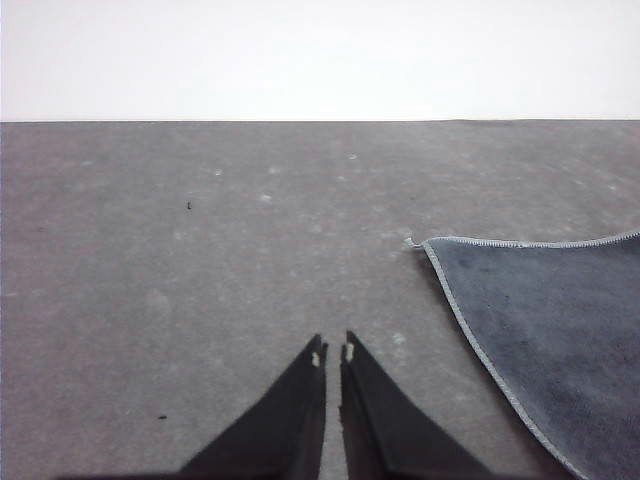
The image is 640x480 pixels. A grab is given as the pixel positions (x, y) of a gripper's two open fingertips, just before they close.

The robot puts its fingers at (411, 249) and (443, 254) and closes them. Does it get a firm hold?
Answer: Yes

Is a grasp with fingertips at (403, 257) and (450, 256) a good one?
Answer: Yes

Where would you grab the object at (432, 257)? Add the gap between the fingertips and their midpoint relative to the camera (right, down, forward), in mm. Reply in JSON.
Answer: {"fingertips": [[407, 252], [443, 258]], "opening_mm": 31, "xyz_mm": [81, 15, 399]}

